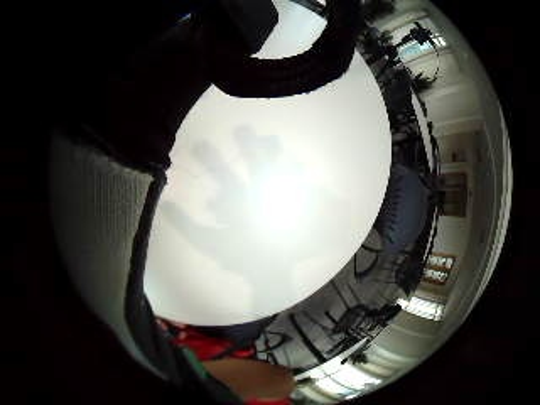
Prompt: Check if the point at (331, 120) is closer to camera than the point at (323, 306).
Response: yes

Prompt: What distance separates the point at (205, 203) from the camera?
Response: around 154 mm

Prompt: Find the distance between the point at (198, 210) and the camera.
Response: around 152 mm

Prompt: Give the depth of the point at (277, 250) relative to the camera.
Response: around 185 mm

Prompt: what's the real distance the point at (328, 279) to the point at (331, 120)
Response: around 324 mm

